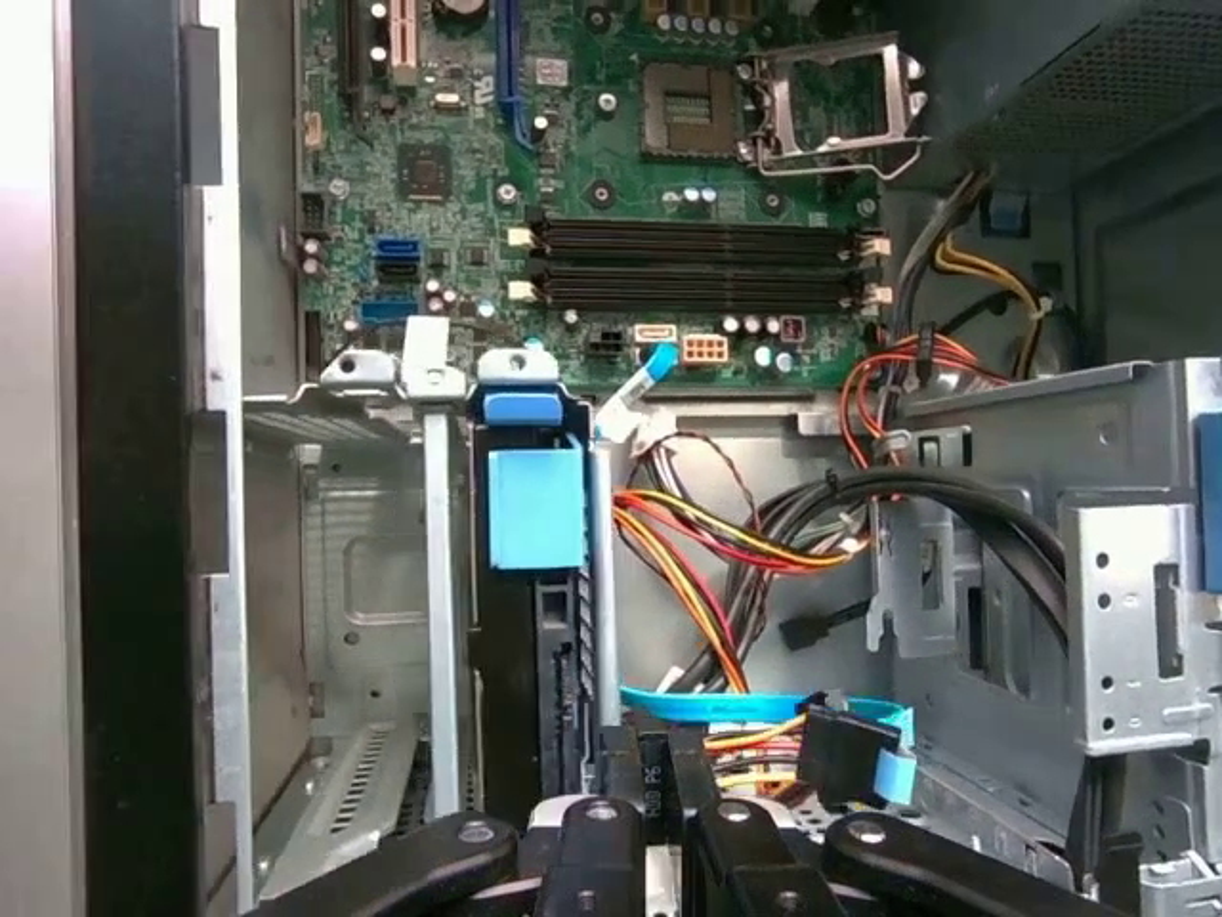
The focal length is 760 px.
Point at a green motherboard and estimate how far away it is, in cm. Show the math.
Position in the image: (422, 161)
Edges: (302, 196), (875, 196)
Size in pixels = 875 - 302 = 573 px
Actual size: about 24.0 cm
Depth = focal length * actual size / size in pixels = 760 * 24.0 / 573 = 31.8 cm
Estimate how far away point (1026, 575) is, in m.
0.229
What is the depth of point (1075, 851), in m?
0.201
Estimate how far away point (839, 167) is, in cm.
32.0
